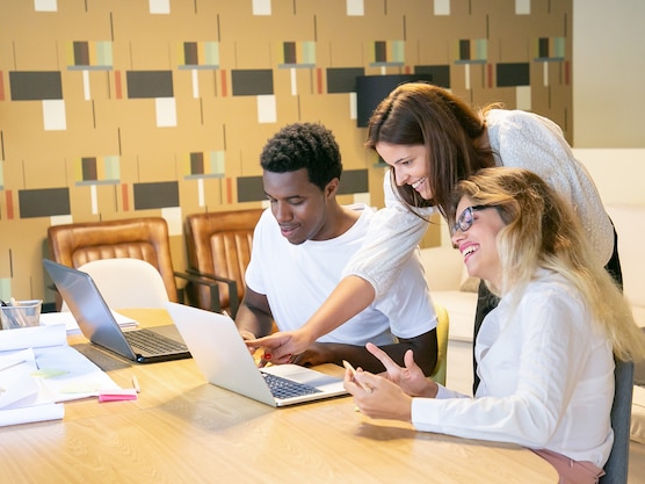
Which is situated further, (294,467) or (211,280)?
(211,280)

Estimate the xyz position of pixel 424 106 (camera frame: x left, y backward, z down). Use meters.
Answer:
(-0.22, -2.06, -0.29)

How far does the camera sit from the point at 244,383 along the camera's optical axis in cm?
195

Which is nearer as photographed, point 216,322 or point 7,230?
point 216,322

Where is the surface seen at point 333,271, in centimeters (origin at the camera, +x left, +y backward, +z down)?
(-3, -265, 8)

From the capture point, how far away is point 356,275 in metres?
2.39

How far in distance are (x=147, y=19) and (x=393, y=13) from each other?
1466 millimetres

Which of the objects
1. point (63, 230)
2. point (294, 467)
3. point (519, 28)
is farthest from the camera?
point (519, 28)

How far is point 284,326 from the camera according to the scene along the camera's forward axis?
280 cm

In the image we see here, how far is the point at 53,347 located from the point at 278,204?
2.31 ft

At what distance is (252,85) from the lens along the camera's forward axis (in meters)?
5.24

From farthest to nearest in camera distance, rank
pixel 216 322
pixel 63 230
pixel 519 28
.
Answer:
1. pixel 519 28
2. pixel 63 230
3. pixel 216 322

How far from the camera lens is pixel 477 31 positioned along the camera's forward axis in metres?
5.77

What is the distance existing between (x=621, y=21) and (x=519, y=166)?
13.2ft

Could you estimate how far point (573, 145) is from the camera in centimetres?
611

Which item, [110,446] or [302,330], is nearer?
[110,446]

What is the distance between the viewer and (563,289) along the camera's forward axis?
1687 millimetres

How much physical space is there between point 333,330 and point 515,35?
3975 millimetres

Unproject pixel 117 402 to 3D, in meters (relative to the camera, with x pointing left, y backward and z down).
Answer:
(0.43, -2.01, 0.34)

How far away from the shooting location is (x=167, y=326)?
9.22ft

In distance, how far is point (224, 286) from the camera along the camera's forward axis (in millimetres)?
5016

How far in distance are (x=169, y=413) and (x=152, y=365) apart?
458 millimetres

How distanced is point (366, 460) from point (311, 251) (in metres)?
1.15
